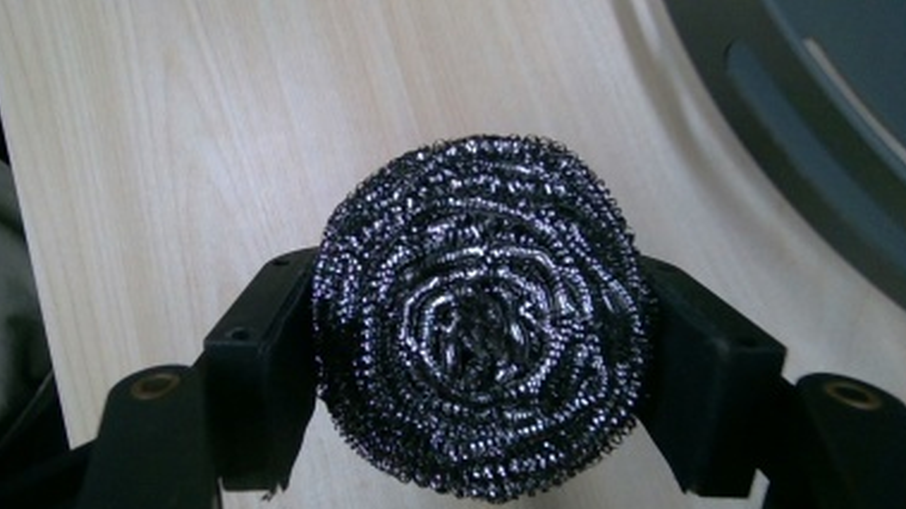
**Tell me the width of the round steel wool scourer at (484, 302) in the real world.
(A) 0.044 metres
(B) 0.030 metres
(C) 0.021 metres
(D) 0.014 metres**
(A)

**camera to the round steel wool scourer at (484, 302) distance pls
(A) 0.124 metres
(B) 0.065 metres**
(B)

